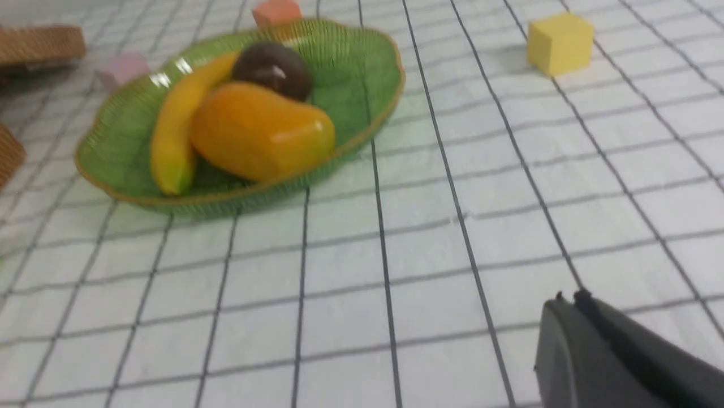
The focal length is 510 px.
- plate (x, y): (362, 85)
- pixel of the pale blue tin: no pale blue tin in view
